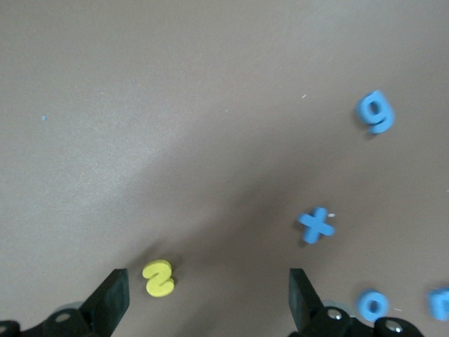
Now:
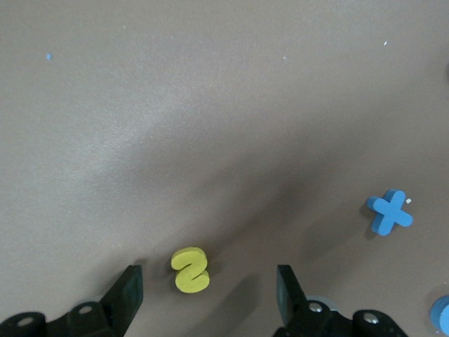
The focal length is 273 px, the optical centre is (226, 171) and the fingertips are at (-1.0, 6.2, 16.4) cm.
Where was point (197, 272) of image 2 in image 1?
[163, 279]
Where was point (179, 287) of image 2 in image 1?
[149, 292]
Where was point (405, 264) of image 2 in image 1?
[331, 265]
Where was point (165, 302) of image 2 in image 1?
[138, 304]
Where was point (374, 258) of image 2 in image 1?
[306, 261]
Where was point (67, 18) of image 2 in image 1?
[58, 89]
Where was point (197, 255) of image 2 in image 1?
[163, 266]
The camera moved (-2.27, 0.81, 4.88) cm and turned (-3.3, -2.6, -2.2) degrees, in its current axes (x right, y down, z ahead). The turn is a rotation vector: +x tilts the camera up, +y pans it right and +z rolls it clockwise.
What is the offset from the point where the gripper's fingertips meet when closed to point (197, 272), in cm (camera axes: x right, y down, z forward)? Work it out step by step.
Same point in image 1: (163, 279)
Lens distortion: small
Corrected for the turn = (163, 279) rotated by (3.3, 2.6, 2.2) degrees = (173, 258)
Disparity in x = 173 − 197 = -24 px
Pixels from centre = 173 − 226 = -53 px
Depth = (focal length × move right − pixels from centre × move ahead) / disparity = (273 × (-2.27) − (-53) × 4.88) / (-24) = (-619.71 − (-258.64)) / (-24) = -361.07 / (-24) = 15.0 cm
Right of the camera = (x − centre x) × depth / focal length = (197 − 226) × 15.0 / 273 = -1.6 cm
Down from the camera = (y − centre y) × depth / focal length = (272 − 171) × 15.0 / 273 = 5.5 cm
From the fingertips = (right, down, depth) − fingertips = (-1.6, 5.5, 15.0) − (-1.0, 6.2, 16.4) = (-0.6, -0.7, -1.4) cm
If I closed now, would that point be between the fingertips? yes
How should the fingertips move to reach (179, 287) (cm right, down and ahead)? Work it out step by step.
Same point in image 1: (149, 292)
Lens distortion: small, but the parallax is too slight for a reliable depth
Depth ≈ 15.6 cm
Right of the camera = (x − centre x) × depth / focal length = (179 − 226) × 15.6 / 273 = -2.7 cm
Down from the camera = (y − centre y) × depth / focal length = (287 − 171) × 15.6 / 273 = 6.6 cm
From the fingertips = (right, down, depth) − fingertips = (-2.7, 6.6, 15.6) − (-1.0, 6.2, 16.4) = (-1.7, 0.4, -0.8) cm
If I closed now, would that point be between the fingertips? yes
